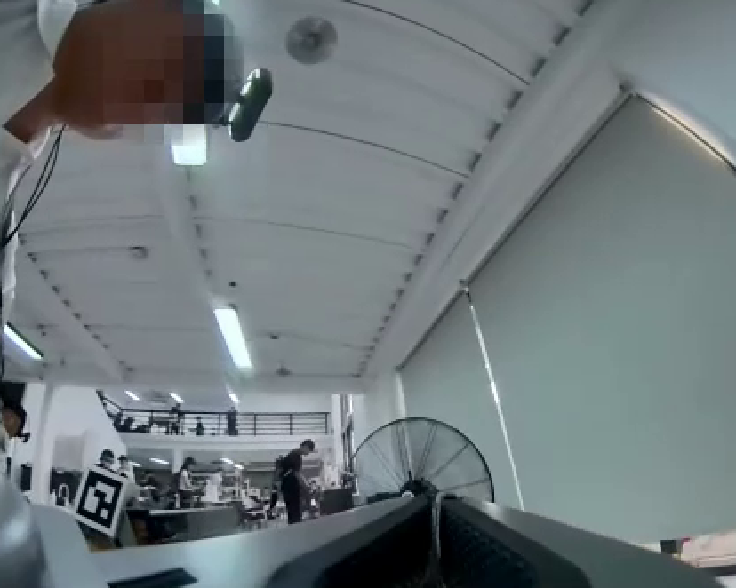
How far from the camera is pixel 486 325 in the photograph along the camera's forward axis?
1890 millimetres

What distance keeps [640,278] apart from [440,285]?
167.8cm

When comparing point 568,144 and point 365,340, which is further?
point 365,340

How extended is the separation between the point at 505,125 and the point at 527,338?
1.433m

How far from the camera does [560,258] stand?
4.255 ft

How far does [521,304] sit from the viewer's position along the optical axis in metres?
1.559

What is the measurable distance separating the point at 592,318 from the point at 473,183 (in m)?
1.285

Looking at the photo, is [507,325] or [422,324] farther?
[422,324]

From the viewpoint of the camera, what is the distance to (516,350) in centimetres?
153.6

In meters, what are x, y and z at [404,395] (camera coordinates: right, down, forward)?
(0.444, 1.313, 3.304)

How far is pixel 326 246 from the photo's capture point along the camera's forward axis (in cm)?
242.1

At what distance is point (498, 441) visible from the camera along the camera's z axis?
1.514 m

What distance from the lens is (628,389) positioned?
761 millimetres

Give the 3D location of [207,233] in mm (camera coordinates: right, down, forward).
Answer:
(-1323, -529, 2201)

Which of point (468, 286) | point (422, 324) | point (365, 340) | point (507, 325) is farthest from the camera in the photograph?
point (365, 340)

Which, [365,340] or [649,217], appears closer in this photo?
[649,217]

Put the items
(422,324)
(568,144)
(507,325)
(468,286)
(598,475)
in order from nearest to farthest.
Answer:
(598,475) < (568,144) < (507,325) < (468,286) < (422,324)

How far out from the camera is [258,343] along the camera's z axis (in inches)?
138.51

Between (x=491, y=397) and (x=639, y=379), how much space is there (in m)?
1.074

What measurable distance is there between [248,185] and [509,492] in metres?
2.819

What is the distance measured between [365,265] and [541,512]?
2444 millimetres

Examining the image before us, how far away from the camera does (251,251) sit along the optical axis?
2400 millimetres

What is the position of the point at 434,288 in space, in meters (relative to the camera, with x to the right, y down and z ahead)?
(0.613, -0.062, 2.477)
